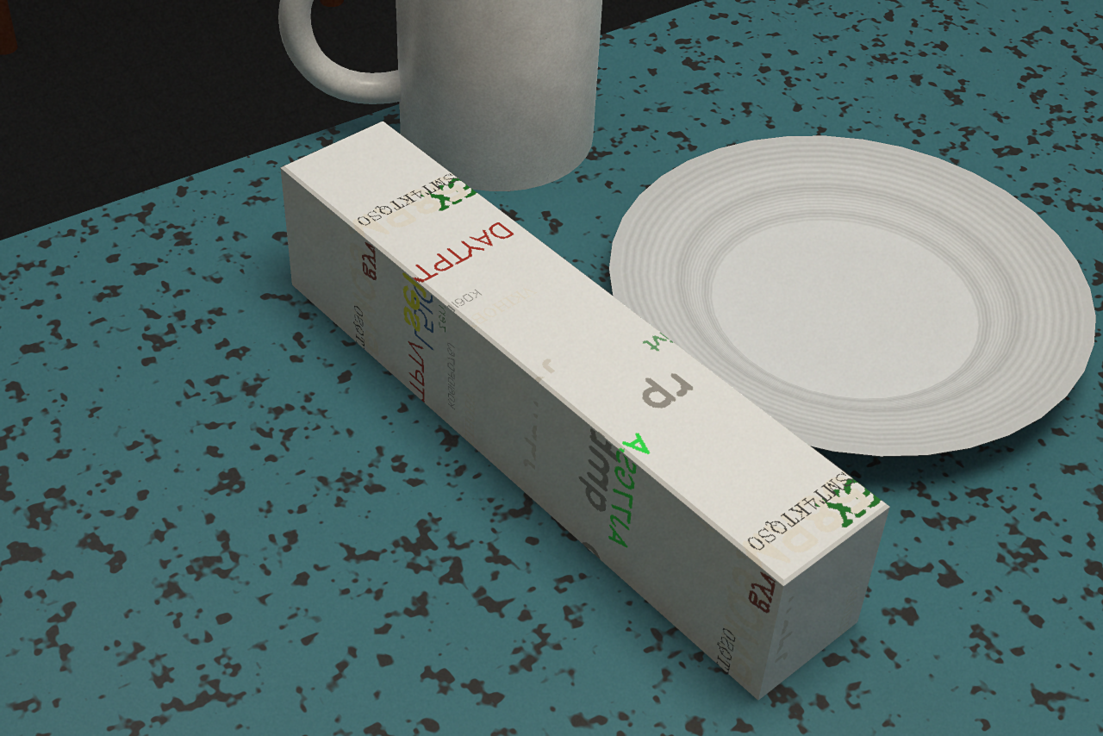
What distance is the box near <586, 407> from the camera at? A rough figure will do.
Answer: About 39 centimetres
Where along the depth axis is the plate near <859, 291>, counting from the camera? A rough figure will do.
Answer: About 48 centimetres
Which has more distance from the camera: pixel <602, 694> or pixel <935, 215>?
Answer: Pixel <935, 215>
